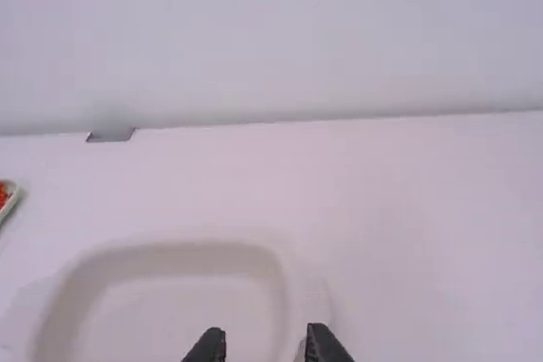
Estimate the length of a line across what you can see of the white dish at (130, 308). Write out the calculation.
Real span ≈ 21.5 cm
Edge pixels: (33, 338), (329, 309)
Span in pixels = √((329 − 33)² + (338 − 309)²) = 297 px
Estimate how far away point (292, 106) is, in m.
0.562
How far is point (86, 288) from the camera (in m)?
0.324
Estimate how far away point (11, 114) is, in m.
0.572
